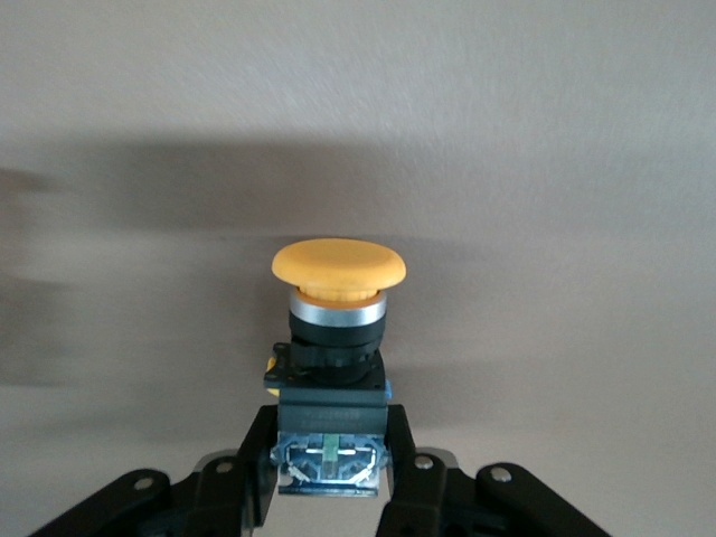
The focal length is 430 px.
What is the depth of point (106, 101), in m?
0.139
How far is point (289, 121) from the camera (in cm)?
14.7
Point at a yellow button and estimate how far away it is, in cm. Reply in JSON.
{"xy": [329, 269], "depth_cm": 12.9}
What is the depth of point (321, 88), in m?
0.146
